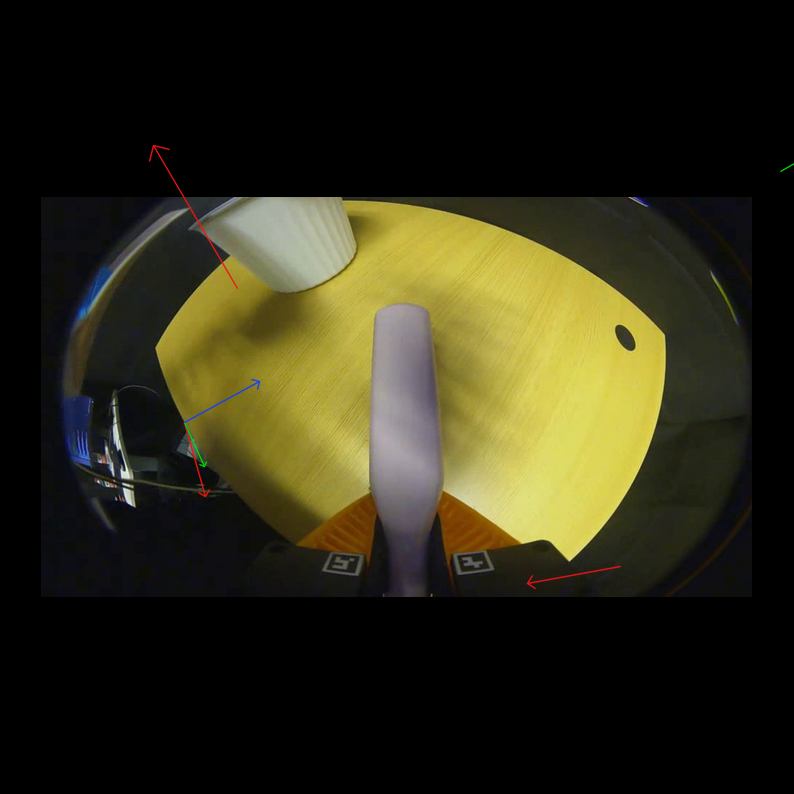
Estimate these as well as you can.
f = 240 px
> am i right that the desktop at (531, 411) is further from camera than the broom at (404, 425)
Yes
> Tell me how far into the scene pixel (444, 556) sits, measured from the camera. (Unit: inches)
Somewhere near 2.7 inches.
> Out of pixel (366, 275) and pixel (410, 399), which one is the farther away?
The farther one is pixel (366, 275).
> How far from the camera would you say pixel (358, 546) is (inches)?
Its depth is about 3.0 inches.
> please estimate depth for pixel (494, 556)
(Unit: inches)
2.3 inches or so.
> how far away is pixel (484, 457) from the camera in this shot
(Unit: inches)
7.6 inches or so.
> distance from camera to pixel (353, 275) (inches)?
Looks like 9.0 inches.
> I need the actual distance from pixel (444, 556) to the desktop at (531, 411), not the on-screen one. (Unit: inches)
I get 6.8 inches.
